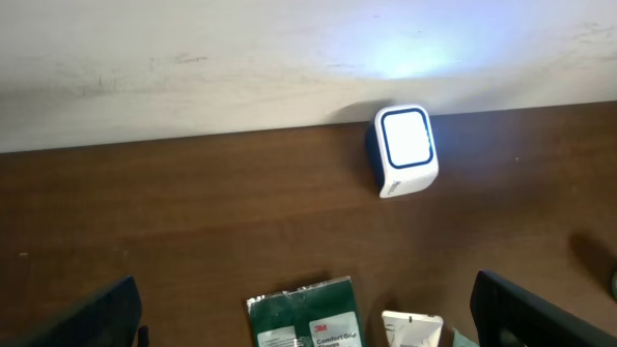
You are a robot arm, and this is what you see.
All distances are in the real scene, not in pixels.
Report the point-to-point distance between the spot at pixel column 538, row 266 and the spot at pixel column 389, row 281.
0.249 m

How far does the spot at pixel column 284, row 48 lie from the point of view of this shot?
0.396 m

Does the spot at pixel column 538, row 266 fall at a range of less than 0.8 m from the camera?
Yes

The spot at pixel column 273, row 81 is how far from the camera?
0.450 m

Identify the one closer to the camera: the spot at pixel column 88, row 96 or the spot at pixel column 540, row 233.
The spot at pixel column 88, row 96

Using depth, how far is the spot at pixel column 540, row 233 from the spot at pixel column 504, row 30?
0.335 m

